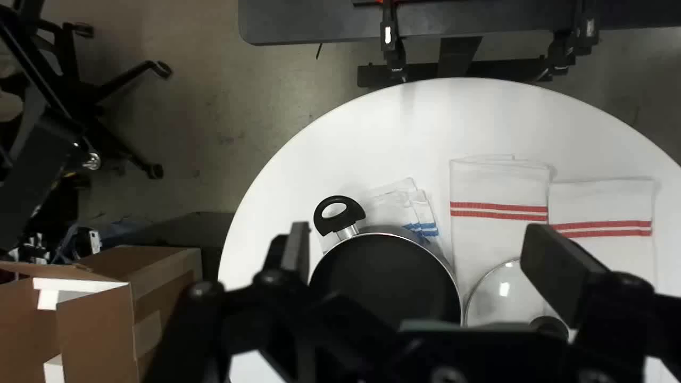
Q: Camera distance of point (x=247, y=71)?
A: 169 centimeters
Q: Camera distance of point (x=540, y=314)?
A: 66 centimeters
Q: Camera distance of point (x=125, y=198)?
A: 194 centimeters
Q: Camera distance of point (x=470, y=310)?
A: 69 centimeters
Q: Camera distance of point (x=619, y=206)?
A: 61 centimeters
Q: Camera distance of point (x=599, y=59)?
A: 135 centimeters
